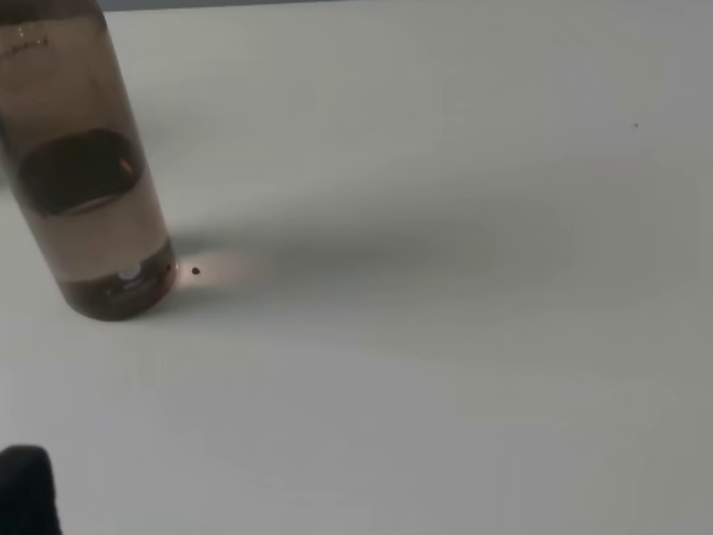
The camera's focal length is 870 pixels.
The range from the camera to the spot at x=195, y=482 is 408 millimeters.
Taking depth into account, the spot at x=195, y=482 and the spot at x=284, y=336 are 91 millimeters apart.
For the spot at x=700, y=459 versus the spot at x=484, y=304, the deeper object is the spot at x=484, y=304.
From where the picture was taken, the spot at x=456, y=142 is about 562 millimeters away.
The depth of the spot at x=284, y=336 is 463 millimeters.
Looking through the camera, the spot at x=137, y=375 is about 450 millimeters away.
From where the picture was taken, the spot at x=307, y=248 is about 504 millimeters away.
